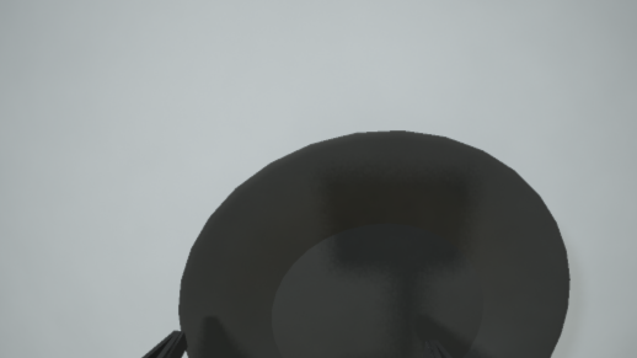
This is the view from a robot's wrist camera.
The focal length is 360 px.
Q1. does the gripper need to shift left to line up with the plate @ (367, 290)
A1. no

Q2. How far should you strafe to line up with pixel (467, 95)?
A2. 62 mm right

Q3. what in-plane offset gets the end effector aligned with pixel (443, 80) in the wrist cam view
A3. 52 mm right, 88 mm up

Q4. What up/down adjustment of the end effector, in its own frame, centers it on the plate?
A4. 2 mm up

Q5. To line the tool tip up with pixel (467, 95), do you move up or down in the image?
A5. up

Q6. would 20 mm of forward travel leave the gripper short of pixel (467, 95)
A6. yes

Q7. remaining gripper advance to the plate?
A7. 36 mm

